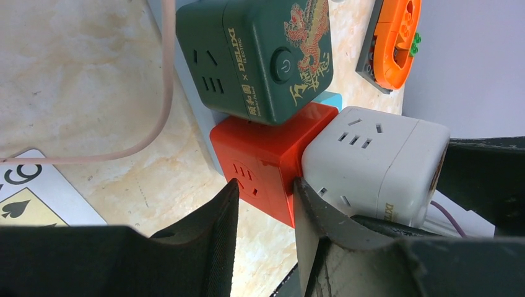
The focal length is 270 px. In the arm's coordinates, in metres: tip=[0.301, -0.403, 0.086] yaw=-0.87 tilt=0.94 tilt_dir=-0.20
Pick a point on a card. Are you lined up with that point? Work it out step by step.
Card: pixel (43, 202)
Going straight down, the gripper lands at: (266, 183)
Error right in the picture ≈ -0.090 m
Error up in the picture ≈ -0.005 m
Picture right, in the arm's axes = (cos(yaw), sin(yaw)) = (cos(-0.87), sin(-0.87)) = (0.645, -0.764)
Picture up, in the arm's axes = (-sin(yaw), cos(yaw)) = (0.764, 0.645)
Move = error right × picture right + error up × picture up = -0.090 × (0.645, -0.764) + (-0.005) × (0.764, 0.645) = (-0.062, 0.066) m
Target = tip + move = (0.301, -0.403) + (-0.062, 0.066) = (0.239, -0.337) m
Distance to move = √((-0.062)² + 0.066²) = 0.091 m
Lined up (within 0.02 m)? 0.091 ≥ 0.02, so no
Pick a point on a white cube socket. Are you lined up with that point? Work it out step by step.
White cube socket: pixel (374, 156)
Going straight down, the gripper lands at: (266, 183)
Error right in the picture ≈ 0.020 m
Error up in the picture ≈ 0.024 m
Picture right, in the arm's axes = (cos(yaw), sin(yaw)) = (cos(-0.87), sin(-0.87)) = (0.645, -0.764)
Picture up, in the arm's axes = (-sin(yaw), cos(yaw)) = (0.764, 0.645)
Move = error right × picture right + error up × picture up = 0.020 × (0.645, -0.764) + 0.024 × (0.764, 0.645) = (0.031, 0.000) m
Target = tip + move = (0.301, -0.403) + (0.031, 0.000) = (0.332, -0.403) m
Distance to move = √(0.031² + 0.000²) = 0.031 m
Lined up (within 0.02 m)? 0.031 ≥ 0.02, so no
